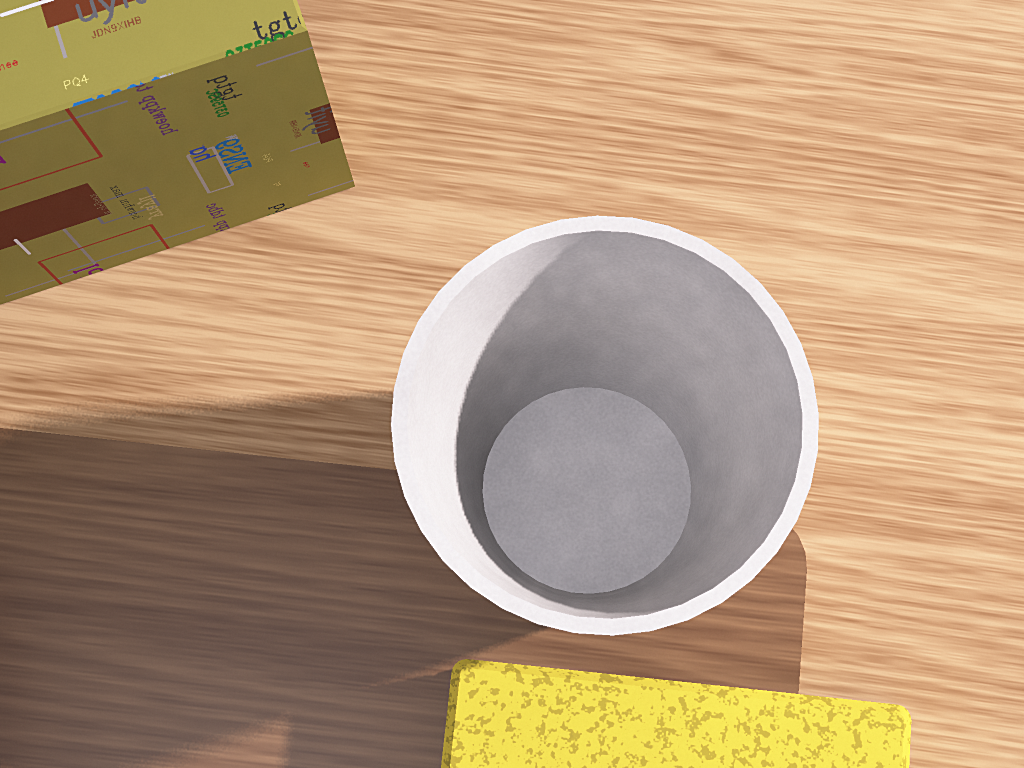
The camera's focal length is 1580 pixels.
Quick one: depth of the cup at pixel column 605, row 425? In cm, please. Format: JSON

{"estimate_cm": 38}

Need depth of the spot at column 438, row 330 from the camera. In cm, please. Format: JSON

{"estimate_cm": 31}

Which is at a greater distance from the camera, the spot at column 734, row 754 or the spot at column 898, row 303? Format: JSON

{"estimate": "spot at column 898, row 303"}

